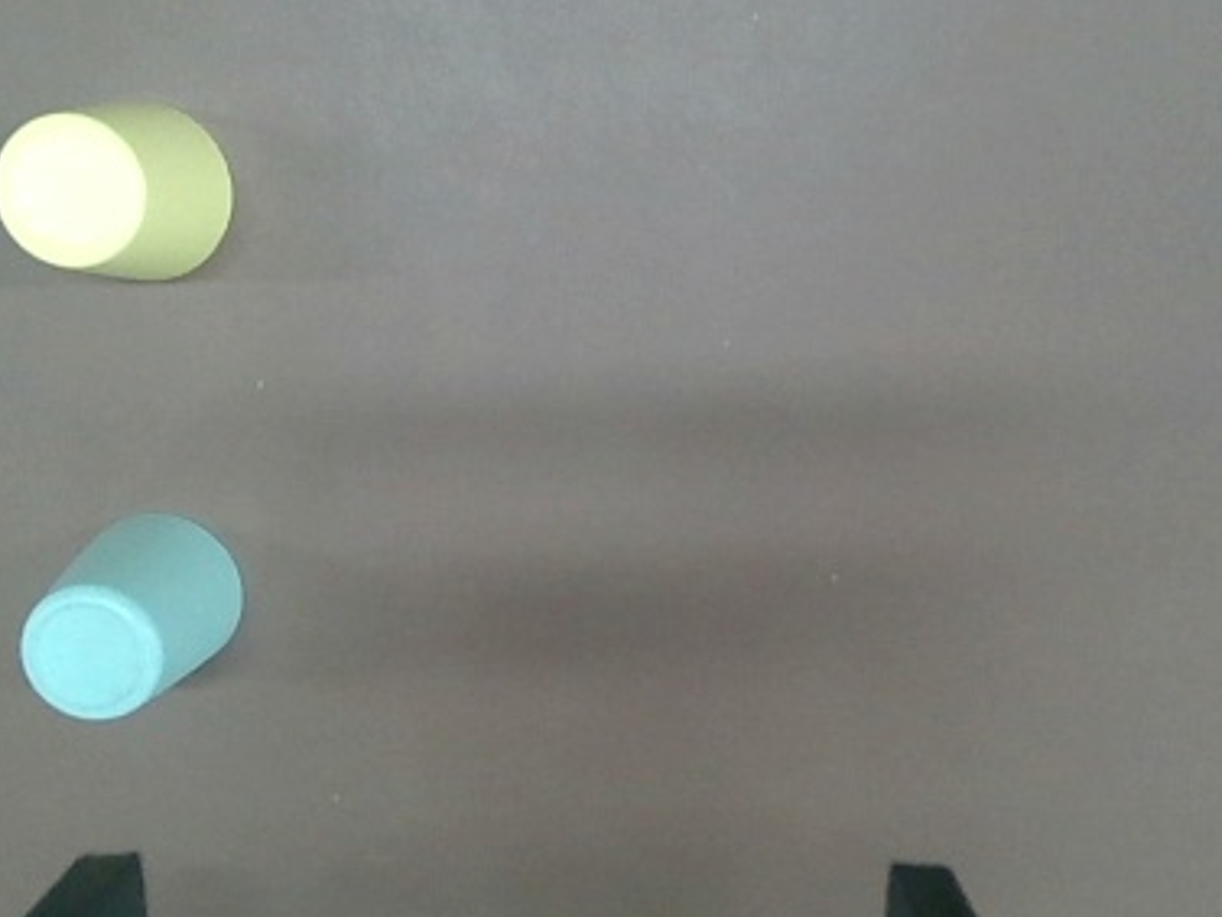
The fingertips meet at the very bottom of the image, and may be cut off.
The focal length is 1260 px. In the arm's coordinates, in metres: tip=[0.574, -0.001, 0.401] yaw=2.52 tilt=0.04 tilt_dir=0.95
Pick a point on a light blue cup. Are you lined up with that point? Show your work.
Light blue cup: at (144, 606)
Spot straight below the gripper: (579, 431)
Error right in the picture ≈ -0.173 m
Error up in the picture ≈ -0.056 m
Picture right, in the arm's axes = (cos(yaw), sin(yaw)) = (cos(2.52), sin(2.52)) = (-0.813, 0.582)
Picture up, in the arm's axes = (-sin(yaw), cos(yaw)) = (-0.582, -0.813)
Move = error right * picture right + error up * picture up = -0.173 * (-0.813, 0.582) + (-0.056) * (-0.582, -0.813) = (0.173, -0.055) m
Goal = tip + move = (0.574, -0.001) + (0.173, -0.055) = (0.747, -0.056) m
Length of the move = sqrt(0.173^2 + (-0.055)^2) = 0.182 m
Lined up (within 0.02 m)? 0.182 >= 0.02, so no
